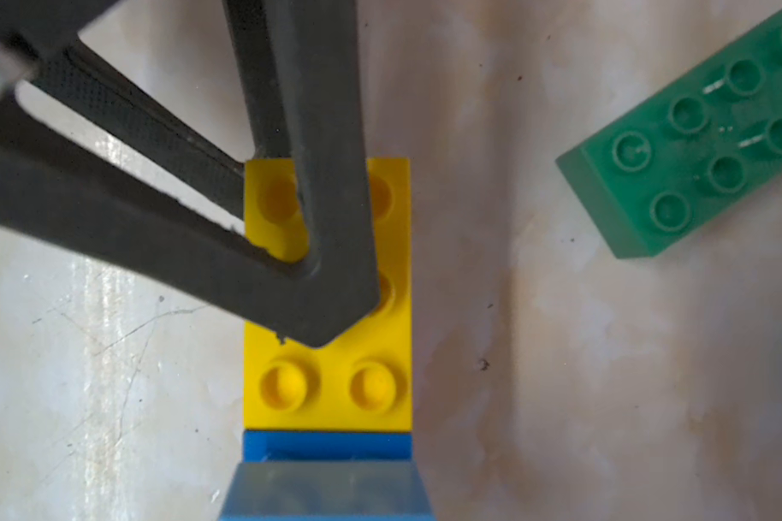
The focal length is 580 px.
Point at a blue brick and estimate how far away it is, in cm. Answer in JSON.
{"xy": [271, 445], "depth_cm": 10.4}
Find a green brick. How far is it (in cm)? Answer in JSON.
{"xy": [767, 99], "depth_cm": 14.6}
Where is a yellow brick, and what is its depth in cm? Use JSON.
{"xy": [340, 384], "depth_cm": 10.5}
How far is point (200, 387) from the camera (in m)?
0.166
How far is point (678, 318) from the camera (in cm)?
16.0
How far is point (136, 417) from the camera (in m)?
0.166
